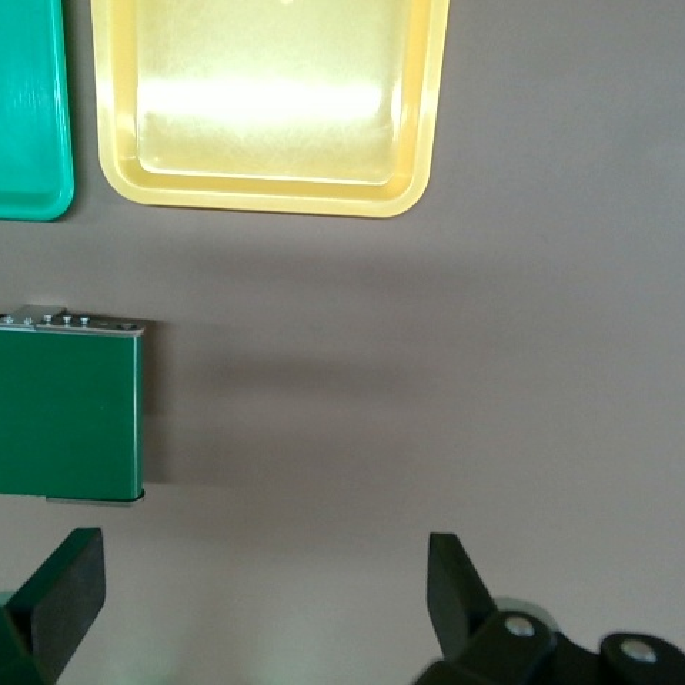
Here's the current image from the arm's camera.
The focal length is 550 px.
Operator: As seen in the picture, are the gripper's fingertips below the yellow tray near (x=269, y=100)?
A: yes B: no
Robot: A
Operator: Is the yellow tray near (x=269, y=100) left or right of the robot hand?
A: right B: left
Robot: B
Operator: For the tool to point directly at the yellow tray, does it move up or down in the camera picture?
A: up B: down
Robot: A
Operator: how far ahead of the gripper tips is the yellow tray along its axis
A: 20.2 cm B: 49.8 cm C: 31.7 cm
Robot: C
